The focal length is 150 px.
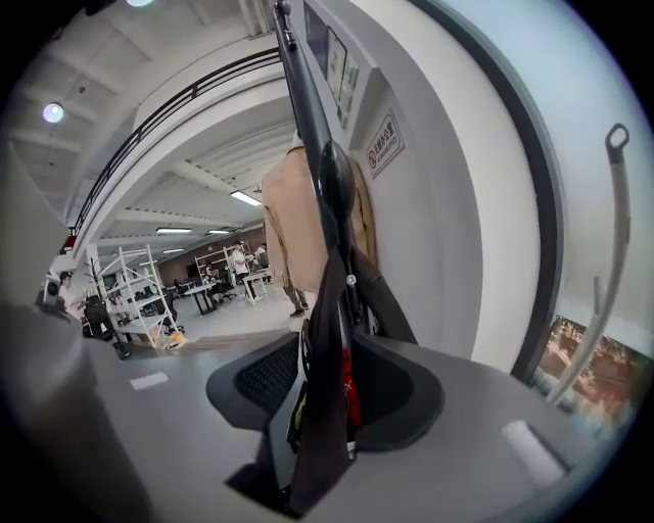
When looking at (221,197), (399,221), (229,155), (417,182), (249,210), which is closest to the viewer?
(417,182)

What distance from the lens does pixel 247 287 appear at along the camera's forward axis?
4009mm

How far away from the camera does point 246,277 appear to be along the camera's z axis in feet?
13.103

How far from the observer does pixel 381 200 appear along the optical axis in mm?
545

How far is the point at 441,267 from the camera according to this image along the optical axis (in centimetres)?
29.9

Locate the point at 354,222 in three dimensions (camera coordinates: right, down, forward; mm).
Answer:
(134, -182, 685)

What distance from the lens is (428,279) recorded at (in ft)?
1.212

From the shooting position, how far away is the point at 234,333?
2585mm

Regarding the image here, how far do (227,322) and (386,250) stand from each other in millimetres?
3895

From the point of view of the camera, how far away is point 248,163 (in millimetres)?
2500

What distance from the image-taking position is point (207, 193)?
2.875m

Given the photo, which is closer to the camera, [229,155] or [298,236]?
[298,236]

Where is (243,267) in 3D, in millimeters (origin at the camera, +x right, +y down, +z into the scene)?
(-2453, 152, 4369)

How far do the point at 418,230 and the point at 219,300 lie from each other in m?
6.097

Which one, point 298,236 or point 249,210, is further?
point 249,210

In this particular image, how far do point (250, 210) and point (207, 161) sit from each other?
8.392 ft

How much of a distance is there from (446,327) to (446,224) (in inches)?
9.69
